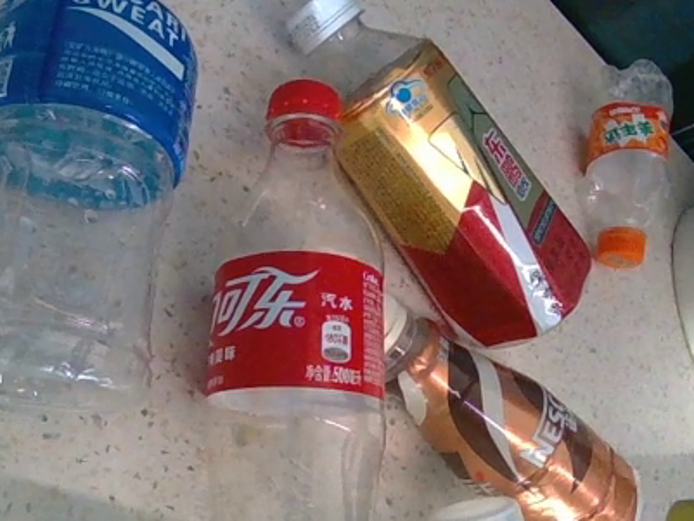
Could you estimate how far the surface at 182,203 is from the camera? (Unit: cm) 26.2 centimetres
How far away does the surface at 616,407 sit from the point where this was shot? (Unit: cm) 45.1 centimetres
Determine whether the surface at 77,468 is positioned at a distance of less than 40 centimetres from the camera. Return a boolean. true
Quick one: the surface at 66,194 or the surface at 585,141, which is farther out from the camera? the surface at 585,141
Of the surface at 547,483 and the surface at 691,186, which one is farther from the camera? the surface at 691,186
